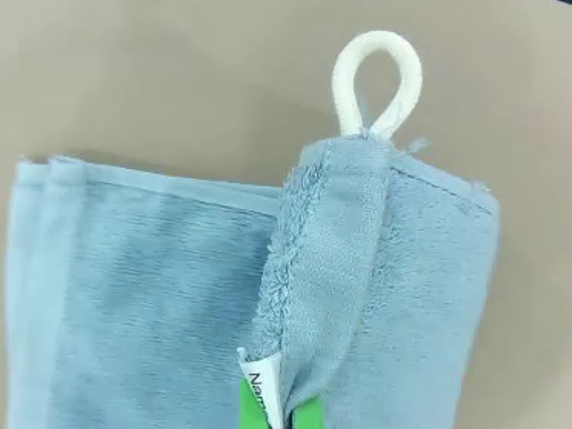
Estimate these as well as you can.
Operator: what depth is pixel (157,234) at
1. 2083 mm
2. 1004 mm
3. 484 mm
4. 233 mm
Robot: 4
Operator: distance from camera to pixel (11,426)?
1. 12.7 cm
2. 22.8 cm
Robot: 2
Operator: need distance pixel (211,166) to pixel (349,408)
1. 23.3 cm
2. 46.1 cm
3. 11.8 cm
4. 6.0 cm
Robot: 3
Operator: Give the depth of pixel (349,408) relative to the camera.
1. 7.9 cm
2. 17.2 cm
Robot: 2
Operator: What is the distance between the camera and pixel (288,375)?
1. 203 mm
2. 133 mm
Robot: 2
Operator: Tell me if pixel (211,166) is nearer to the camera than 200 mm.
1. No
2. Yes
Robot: 1
